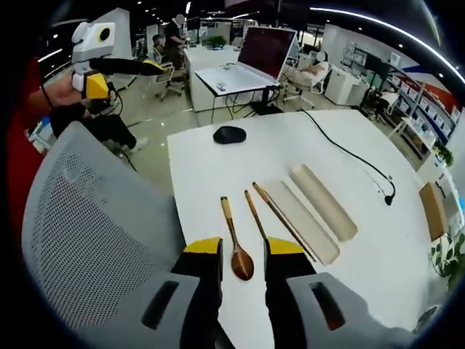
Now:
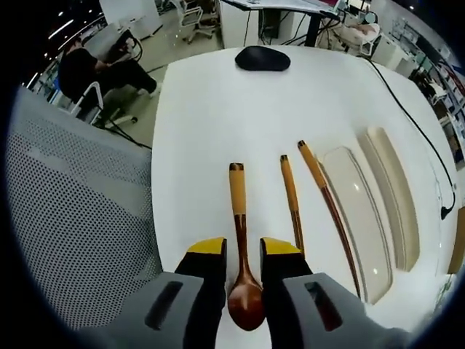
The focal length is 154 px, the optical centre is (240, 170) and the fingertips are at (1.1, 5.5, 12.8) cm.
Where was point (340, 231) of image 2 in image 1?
[285, 224]
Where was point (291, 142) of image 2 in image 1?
[248, 183]
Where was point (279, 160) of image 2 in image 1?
[243, 193]
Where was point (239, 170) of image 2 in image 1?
[225, 200]
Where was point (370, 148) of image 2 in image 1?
[297, 179]
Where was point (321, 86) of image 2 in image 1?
[266, 146]
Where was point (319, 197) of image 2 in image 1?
[267, 207]
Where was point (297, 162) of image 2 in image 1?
[253, 192]
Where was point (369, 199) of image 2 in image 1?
[300, 205]
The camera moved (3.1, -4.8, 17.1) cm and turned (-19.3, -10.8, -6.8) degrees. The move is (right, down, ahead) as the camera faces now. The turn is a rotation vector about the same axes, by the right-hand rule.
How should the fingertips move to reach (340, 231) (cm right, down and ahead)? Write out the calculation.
In image 1: (285, 224)
Lens distortion: too large to triangulate
Estimated depth: about 13.5 cm
Right of the camera: about 11.2 cm
Down from the camera: about 6.8 cm
Offset = (right, down, depth) - fingertips = (11.2, 6.8, 13.5) - (1.1, 5.5, 12.8) = (10.1, 1.3, 0.7) cm
Would the fingertips close on that exact spot? no
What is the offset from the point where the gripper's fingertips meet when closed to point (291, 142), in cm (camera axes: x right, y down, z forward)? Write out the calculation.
In image 1: (248, 183)
Lens distortion: too large to triangulate
Estimated depth: about 17.8 cm
Right of the camera: about 6.2 cm
Down from the camera: about -3.4 cm
Offset = (right, down, depth) - fingertips = (6.2, -3.4, 17.8) - (1.1, 5.5, 12.8) = (5.1, -8.9, 5.0) cm
Would the fingertips close on that exact spot? no
